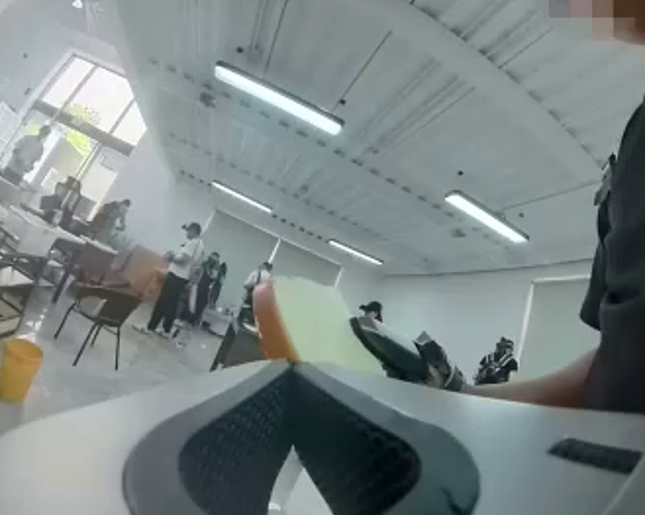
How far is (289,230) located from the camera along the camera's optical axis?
4.74 meters

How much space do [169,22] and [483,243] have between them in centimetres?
450.5

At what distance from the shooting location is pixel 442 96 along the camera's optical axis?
1882 mm

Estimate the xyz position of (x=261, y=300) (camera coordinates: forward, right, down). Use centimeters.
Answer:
(19.8, -4.0, 3.0)

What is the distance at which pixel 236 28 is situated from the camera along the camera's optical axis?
1.77m

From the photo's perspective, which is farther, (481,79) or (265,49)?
(265,49)

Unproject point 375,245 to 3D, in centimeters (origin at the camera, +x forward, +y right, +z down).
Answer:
(496.0, 88.9, -18.8)

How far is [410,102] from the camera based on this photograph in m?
2.05

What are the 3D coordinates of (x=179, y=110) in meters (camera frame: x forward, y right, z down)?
(3.167, -1.803, -1.826)

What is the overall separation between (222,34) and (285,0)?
71.1 cm

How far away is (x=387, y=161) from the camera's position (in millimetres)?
2936

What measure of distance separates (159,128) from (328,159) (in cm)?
253.8

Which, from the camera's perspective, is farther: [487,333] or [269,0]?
[487,333]

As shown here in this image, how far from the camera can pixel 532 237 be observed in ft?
10.91

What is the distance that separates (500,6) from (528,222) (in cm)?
252.8

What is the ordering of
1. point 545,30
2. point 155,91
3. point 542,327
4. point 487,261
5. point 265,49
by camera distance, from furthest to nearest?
point 487,261 → point 542,327 → point 155,91 → point 265,49 → point 545,30

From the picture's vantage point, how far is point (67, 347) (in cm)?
183.7

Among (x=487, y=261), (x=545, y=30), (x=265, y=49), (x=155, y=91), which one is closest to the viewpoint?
(x=545, y=30)

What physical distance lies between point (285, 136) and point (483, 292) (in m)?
3.66

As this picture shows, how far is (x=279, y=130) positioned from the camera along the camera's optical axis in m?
2.88

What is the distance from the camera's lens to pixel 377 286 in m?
5.21

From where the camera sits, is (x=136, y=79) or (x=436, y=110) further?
(x=136, y=79)

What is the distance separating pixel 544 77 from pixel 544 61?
0.12 metres
